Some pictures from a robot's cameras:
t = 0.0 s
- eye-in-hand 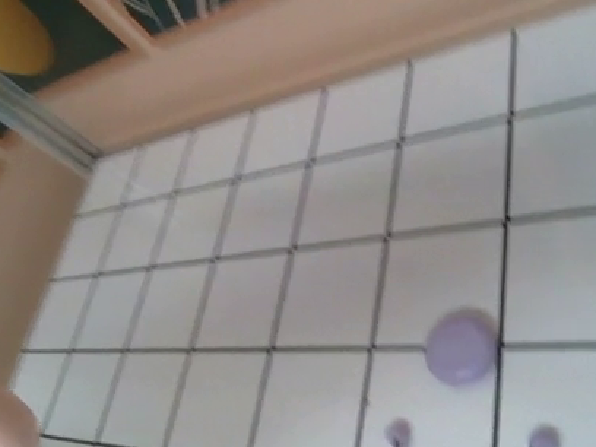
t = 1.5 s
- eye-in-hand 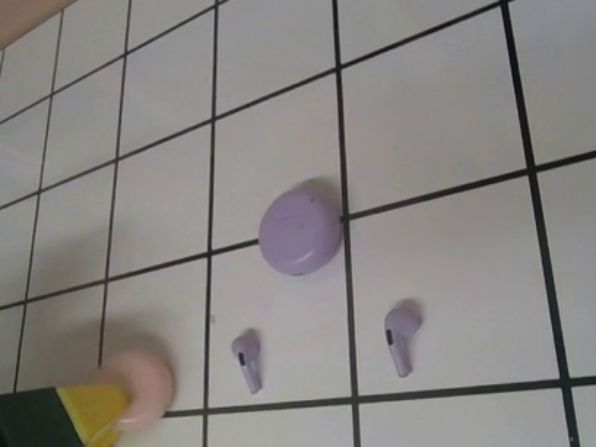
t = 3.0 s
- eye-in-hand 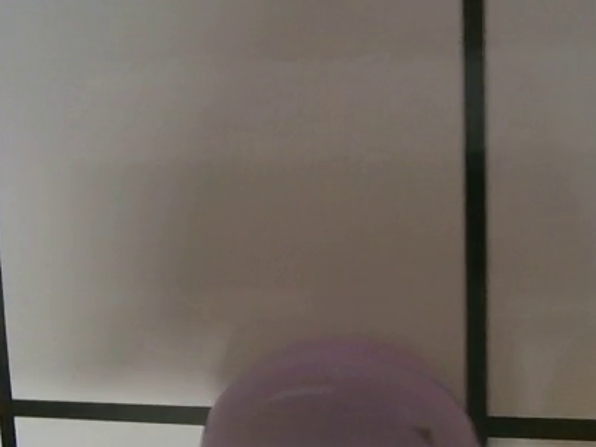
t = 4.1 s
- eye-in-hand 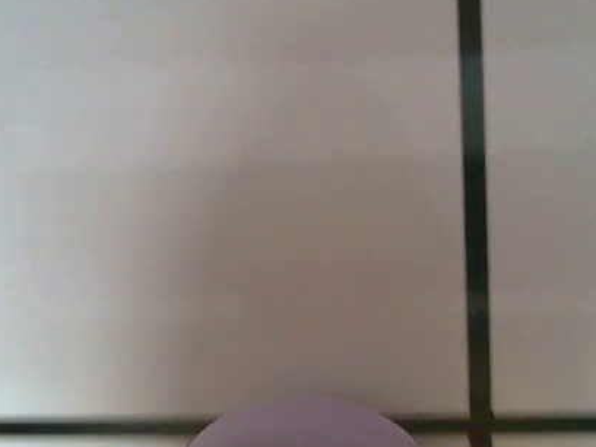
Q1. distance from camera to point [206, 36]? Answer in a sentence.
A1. Point [206, 36] sits 103 mm from the camera.

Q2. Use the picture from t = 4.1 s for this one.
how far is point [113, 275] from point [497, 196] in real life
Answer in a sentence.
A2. A straight line from point [497, 196] to point [113, 275] would be 69 mm long.

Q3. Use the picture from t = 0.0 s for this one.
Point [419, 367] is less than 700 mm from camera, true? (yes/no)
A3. Yes.

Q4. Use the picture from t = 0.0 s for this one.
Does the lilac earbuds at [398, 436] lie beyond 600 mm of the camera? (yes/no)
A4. No.

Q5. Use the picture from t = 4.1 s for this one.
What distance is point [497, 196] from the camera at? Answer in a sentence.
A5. From where the picture was taken, point [497, 196] is about 97 mm away.

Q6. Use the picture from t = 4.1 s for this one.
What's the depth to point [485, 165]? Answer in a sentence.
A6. Measured from the camera, point [485, 165] is 98 mm away.

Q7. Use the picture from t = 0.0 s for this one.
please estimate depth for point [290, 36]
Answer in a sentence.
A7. Seen from the camera, point [290, 36] lies at a depth of 640 mm.

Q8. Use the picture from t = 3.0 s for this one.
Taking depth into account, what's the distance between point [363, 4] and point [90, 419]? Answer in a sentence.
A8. The 3D distance between point [363, 4] and point [90, 419] comes to 99 mm.

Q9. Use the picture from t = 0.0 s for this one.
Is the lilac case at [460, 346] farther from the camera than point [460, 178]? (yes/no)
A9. No.

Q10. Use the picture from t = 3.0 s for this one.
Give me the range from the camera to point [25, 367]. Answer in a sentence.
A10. Point [25, 367] appears at a camera distance of 122 mm.

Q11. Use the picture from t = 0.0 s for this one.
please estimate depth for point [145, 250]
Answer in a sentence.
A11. In camera coordinates, point [145, 250] has a depth of 686 mm.

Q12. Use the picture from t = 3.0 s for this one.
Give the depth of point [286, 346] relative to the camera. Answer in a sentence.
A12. Point [286, 346] is at a depth of 110 mm.

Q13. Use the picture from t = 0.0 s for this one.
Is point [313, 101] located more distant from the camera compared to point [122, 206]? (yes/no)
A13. No.

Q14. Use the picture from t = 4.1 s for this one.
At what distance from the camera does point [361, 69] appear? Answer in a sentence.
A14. The distance from the camera to point [361, 69] is 100 mm.

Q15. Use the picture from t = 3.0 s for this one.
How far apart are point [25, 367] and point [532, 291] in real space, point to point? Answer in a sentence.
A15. The 3D distance between point [25, 367] and point [532, 291] comes to 104 mm.

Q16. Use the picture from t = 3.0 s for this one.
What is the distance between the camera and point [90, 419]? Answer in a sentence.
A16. The distance between the lens and point [90, 419] is 119 mm.

